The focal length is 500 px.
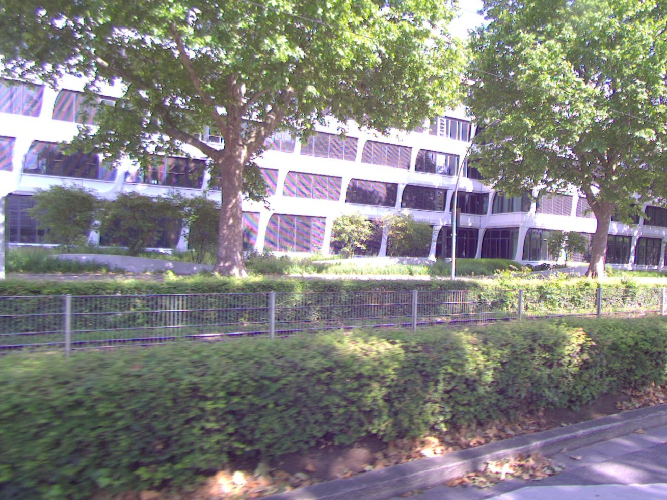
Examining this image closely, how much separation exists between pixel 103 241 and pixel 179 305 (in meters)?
30.2

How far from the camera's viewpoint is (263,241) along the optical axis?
3901cm

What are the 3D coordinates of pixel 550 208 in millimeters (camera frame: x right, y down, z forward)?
(21546, -4026, 48097)

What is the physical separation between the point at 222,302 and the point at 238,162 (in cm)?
1269

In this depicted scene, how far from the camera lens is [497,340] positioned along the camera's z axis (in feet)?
13.4

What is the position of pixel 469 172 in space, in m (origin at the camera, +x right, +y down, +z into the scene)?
(14.04, -7.75, 50.86)

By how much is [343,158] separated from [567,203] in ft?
77.3

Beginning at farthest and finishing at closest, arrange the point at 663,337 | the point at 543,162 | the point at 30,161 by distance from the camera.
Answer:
the point at 30,161
the point at 543,162
the point at 663,337

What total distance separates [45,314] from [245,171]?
47.0 ft

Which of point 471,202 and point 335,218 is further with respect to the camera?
point 471,202

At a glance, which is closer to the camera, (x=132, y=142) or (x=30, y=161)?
(x=132, y=142)

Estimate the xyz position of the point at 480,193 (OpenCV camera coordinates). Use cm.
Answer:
(1545, -575, 5145)

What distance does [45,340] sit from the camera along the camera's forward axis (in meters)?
8.05

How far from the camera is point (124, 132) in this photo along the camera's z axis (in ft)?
71.0

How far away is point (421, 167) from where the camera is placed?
48.4 metres

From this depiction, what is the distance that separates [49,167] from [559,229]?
38708mm

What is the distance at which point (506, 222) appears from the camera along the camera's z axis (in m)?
47.4

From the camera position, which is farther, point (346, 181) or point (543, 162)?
point (346, 181)

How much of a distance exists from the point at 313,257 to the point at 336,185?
1266 cm

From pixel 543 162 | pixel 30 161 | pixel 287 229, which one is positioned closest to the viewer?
pixel 543 162

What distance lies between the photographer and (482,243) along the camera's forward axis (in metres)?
50.7

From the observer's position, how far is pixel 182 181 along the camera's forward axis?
1550 inches

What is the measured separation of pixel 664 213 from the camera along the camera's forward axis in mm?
56738
